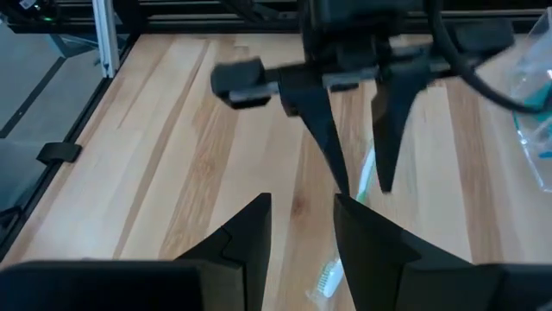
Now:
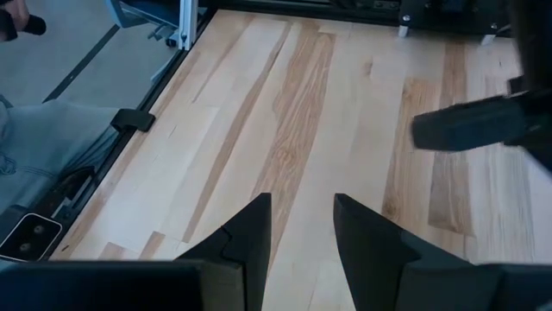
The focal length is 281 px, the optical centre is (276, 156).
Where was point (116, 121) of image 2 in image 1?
[42, 155]
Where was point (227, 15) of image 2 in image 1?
[150, 39]
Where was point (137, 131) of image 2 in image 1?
[64, 163]
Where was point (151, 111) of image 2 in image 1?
[77, 142]
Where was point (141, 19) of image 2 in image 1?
[85, 46]
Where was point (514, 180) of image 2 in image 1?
[403, 159]
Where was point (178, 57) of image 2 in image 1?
[102, 86]
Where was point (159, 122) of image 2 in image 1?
[85, 151]
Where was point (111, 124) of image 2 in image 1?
[38, 159]
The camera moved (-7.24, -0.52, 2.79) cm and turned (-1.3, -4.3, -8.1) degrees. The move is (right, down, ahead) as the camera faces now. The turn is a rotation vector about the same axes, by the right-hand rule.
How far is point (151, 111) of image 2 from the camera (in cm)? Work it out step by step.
Same point in image 1: (77, 142)
Lens distortion: small
With the camera's turn undone = (77, 142) rotated by (1.3, 4.3, 8.1) degrees = (111, 111)
Shift in x = 111 - 151 = -40 px
Pixels from centre = 111 - 276 = -165 px
Depth = (focal length × move right - pixels from centre × move ahead) / shift = (281 × (-7.24) - (-165) × 2.79) / (-40) = (-2034.44 - (-460.35)) / (-40) = -1574.09 / (-40) = 39.4 cm
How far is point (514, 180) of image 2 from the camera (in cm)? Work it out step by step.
Same point in image 1: (403, 159)
Lens distortion: small
With the camera's turn undone = (403, 159) rotated by (1.3, 4.3, 8.1) degrees = (428, 173)
Shift in x = 428 - 514 = -86 px
Pixels from centre = 428 - 276 = 152 px
Depth = (focal length × move right - pixels from centre × move ahead) / shift = (281 × (-7.24) - 152 × 2.79) / (-86) = (-2034.44 - 424.08) / (-86) = -2458.52 / (-86) = 28.6 cm
